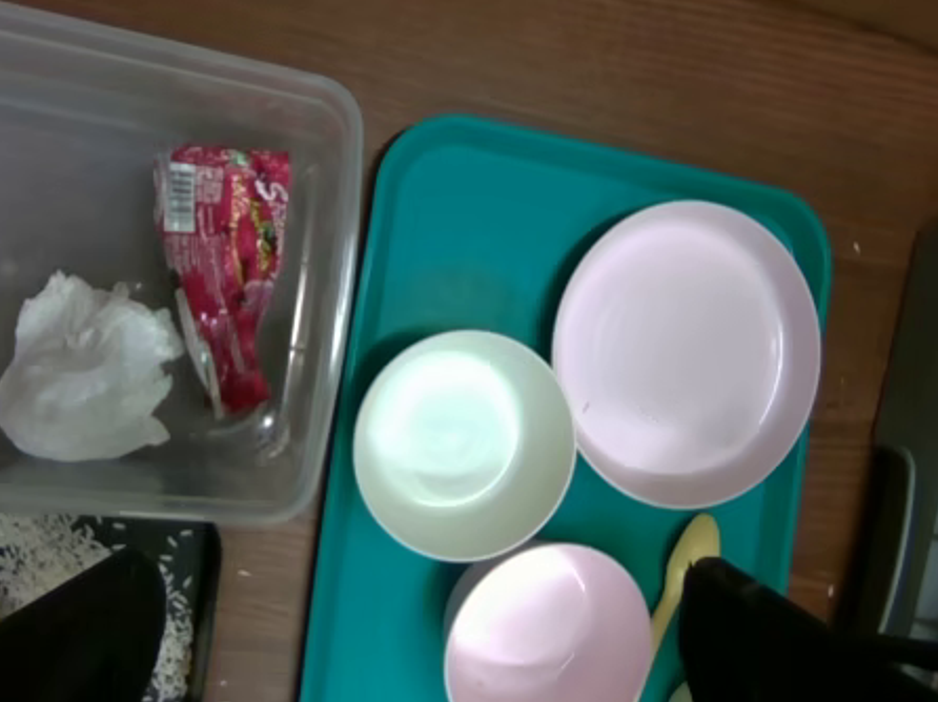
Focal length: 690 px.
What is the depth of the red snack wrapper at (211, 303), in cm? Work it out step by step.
True size ≈ 12.1 cm
Edges: (204, 388), (225, 147)
Size in the image = √((225 − 204)² + (388 − 147)²) = 242 px
Depth = focal length × true size ÷ size in the image = 690 × 12.1 ÷ 242 = 34.5 cm
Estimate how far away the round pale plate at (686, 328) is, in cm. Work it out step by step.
True size ≈ 18.6 cm
Edges: (645, 211), (733, 496)
Size in the image = √((733 − 645)² + (496 − 211)²) = 298 px
Depth = focal length × true size ÷ size in the image = 690 × 18.6 ÷ 298 = 43.1 cm
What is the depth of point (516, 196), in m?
0.409
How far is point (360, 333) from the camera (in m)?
0.380
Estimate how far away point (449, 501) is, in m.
0.399
